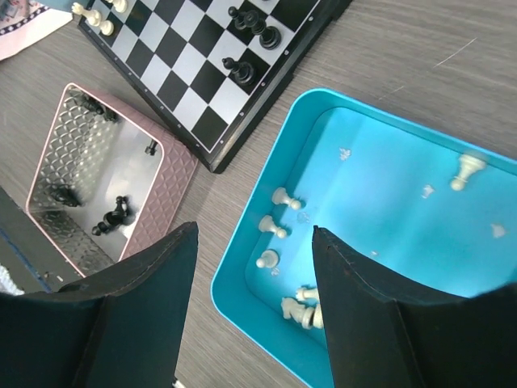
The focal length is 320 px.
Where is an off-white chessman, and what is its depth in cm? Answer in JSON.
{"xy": [94, 18], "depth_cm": 34.7}
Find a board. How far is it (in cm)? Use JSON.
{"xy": [167, 44], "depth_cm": 32.4}
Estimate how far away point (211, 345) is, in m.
0.317
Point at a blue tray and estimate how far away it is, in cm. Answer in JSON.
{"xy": [358, 163], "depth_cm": 25.1}
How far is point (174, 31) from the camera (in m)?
0.320
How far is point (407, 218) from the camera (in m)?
0.235
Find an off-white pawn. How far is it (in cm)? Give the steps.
Pixel: (280, 197)
Endpoints: (274, 191), (296, 210)
Size in pixels = √((296 − 274)² + (210 − 191)²) = 29 px
Physical size ≈ 2.4 cm
Distance = focal length × physical size / size in pixels = 320 × 2.4 / 29 = 26.5 cm
